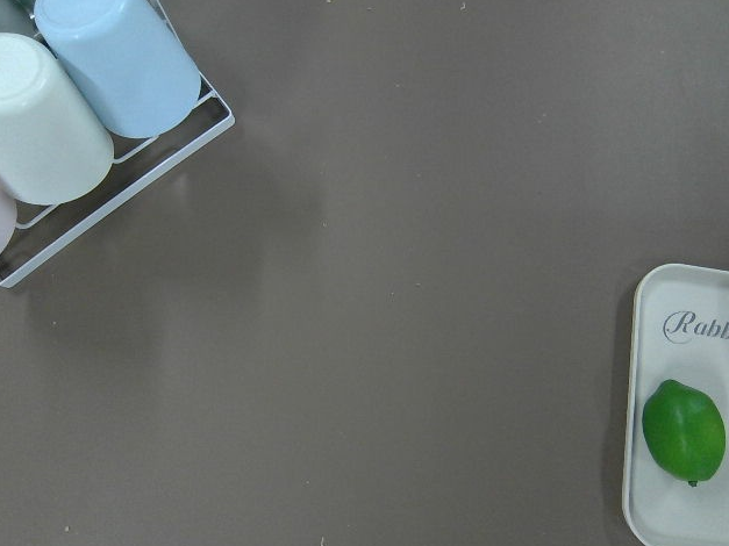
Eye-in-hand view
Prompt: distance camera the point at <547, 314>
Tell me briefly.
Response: From the lens, the point at <547, 314> is about 43.2 centimetres away.

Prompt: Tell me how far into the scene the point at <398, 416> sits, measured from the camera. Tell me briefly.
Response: The camera is separated from the point at <398, 416> by 41.5 centimetres.

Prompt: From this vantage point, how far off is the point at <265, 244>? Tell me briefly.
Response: The distance from the camera to the point at <265, 244> is 43.4 centimetres.

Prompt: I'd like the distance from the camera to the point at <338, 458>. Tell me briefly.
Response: The camera sees the point at <338, 458> at a depth of 40.8 centimetres.

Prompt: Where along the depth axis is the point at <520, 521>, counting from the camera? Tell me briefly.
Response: The point at <520, 521> lies at roughly 40.4 centimetres from the camera.

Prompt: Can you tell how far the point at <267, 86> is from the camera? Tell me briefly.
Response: The point at <267, 86> lies at roughly 45.7 centimetres from the camera.

